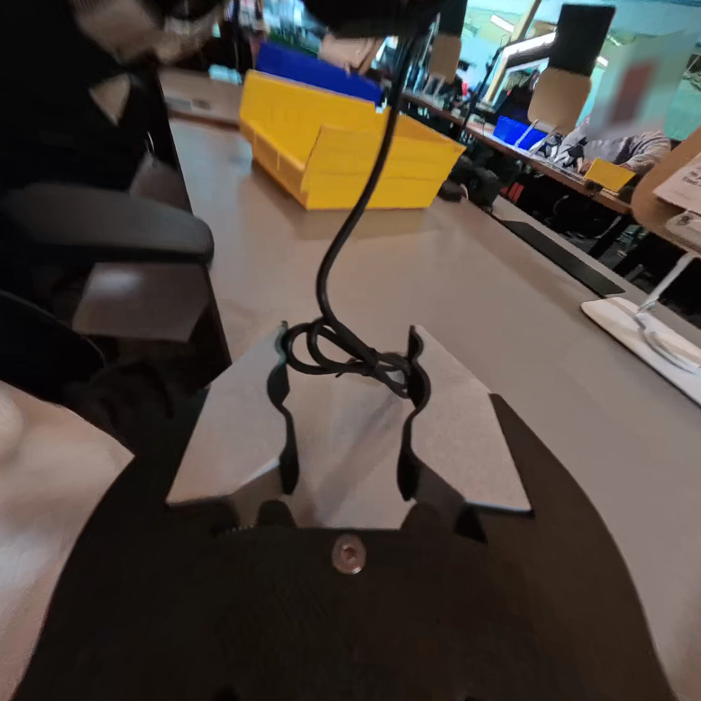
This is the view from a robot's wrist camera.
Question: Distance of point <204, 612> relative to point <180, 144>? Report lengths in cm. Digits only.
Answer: 57.2

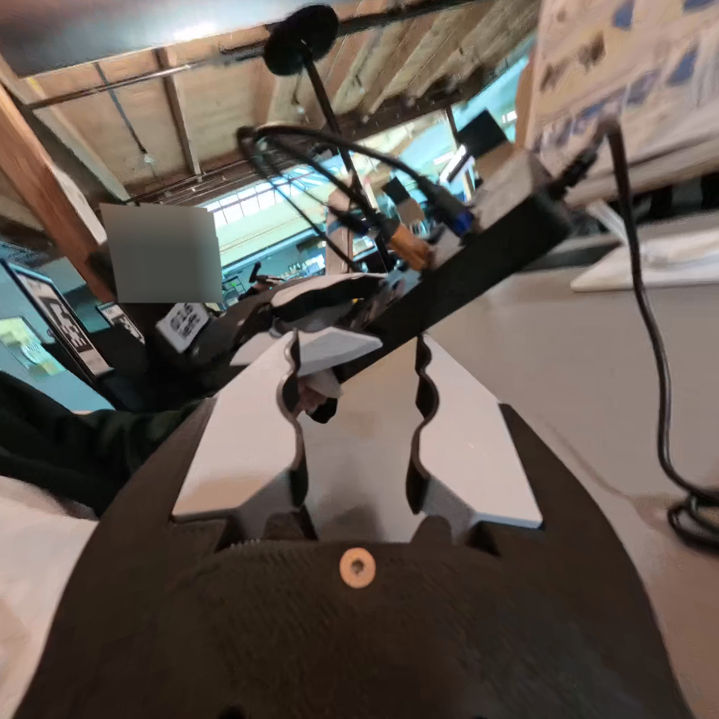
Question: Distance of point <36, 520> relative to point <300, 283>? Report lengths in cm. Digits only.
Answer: 25.7

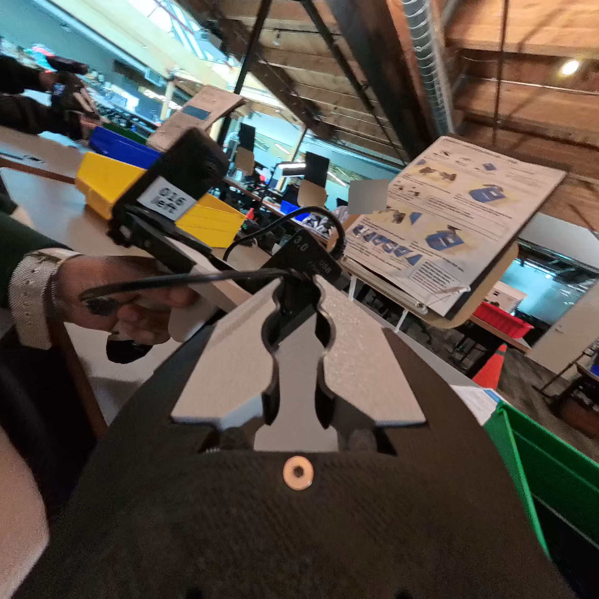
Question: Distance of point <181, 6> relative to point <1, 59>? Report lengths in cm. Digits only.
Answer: 615.5

